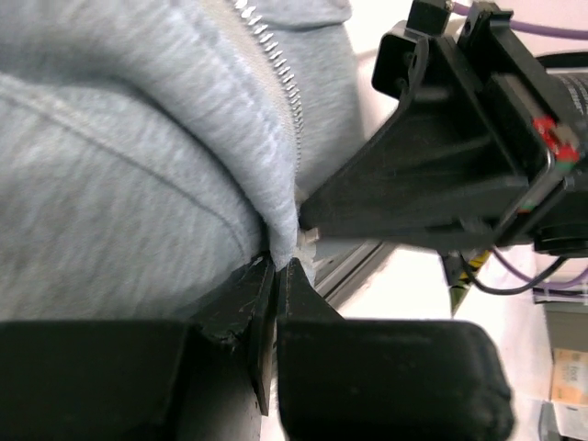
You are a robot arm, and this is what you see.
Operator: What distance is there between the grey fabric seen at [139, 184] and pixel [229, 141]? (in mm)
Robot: 27 millimetres.
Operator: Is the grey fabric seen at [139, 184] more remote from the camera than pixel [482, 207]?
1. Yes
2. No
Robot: 2. No
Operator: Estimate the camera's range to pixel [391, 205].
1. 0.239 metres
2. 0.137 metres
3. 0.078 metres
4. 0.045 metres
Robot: 2. 0.137 metres
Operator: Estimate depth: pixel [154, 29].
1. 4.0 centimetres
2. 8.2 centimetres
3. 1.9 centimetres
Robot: 2. 8.2 centimetres
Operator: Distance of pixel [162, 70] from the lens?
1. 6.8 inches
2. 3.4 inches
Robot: 2. 3.4 inches
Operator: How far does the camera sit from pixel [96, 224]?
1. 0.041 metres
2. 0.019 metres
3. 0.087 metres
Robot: 3. 0.087 metres
